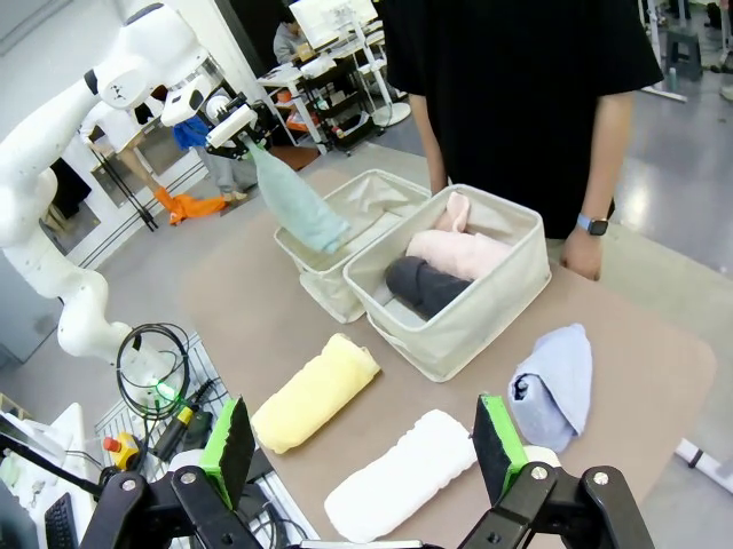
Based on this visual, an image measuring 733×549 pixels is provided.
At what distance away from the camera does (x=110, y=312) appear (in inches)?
122.33

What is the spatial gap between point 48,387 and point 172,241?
1.789 meters

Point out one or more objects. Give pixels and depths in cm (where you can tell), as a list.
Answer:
- yellow roll (315,390): 62.9 cm
- light blue cone towel (552,383)
- white roll (400,474): 49.2 cm

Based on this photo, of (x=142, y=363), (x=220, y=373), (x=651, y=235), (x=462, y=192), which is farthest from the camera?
(x=651, y=235)

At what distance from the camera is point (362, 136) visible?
10.814 feet

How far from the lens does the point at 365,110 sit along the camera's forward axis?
3295 millimetres

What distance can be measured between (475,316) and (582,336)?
16.3cm

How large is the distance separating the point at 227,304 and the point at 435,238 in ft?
1.877

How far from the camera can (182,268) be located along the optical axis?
307.6 cm

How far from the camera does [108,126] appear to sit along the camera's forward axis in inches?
120.28

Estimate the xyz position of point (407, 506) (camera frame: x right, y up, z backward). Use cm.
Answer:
(5.0, -28.1, -47.2)

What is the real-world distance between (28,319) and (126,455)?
382.4cm

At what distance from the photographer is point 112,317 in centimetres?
303.4

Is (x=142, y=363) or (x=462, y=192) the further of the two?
(x=142, y=363)

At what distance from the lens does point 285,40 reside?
3176 millimetres

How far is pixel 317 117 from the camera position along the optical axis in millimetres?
3103

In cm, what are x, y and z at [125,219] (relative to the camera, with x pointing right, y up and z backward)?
(-259.8, 69.0, -391.7)
